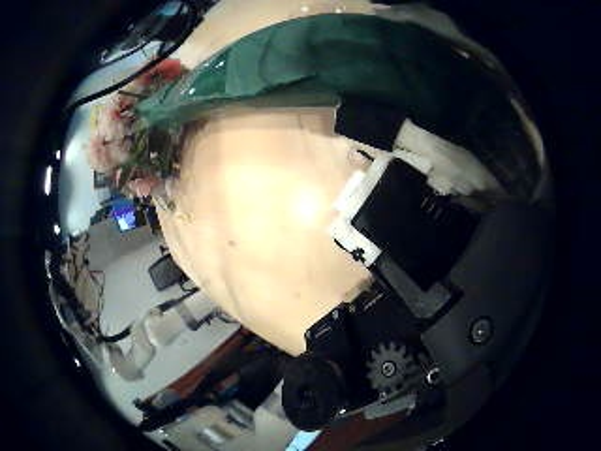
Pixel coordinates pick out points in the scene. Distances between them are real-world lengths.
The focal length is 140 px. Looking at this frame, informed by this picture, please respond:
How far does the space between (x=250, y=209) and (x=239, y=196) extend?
0.017 m

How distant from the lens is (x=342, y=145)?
0.212ft

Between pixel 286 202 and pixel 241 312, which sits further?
pixel 241 312

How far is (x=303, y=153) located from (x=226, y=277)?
0.685ft

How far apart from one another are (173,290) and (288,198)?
259.6 cm

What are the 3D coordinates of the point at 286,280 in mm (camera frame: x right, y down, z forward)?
(-9, 53, 122)

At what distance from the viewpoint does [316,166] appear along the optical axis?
7.6 cm

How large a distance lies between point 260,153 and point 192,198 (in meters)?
0.158

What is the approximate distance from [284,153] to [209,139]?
100 mm

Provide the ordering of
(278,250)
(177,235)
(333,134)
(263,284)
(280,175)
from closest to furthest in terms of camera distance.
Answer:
(333,134) → (280,175) → (278,250) → (263,284) → (177,235)

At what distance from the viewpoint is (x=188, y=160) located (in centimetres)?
15.7

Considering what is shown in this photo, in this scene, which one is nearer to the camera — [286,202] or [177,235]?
[286,202]

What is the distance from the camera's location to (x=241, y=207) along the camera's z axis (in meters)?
0.121

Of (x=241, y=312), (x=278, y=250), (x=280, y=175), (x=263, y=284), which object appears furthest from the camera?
(x=241, y=312)

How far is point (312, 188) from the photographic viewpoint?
81 mm

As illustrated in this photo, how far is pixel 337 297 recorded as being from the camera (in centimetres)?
9.8

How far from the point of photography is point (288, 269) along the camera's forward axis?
115 millimetres

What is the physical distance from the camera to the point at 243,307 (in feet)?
0.691

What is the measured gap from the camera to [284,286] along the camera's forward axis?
12.7 centimetres

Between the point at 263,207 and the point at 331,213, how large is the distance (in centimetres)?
5.3

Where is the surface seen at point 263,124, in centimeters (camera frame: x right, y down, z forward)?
(-2.2, -6.6, 8.3)

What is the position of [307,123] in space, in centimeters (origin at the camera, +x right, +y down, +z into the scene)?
(0.6, -5.6, 6.9)

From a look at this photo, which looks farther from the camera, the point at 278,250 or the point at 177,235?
the point at 177,235
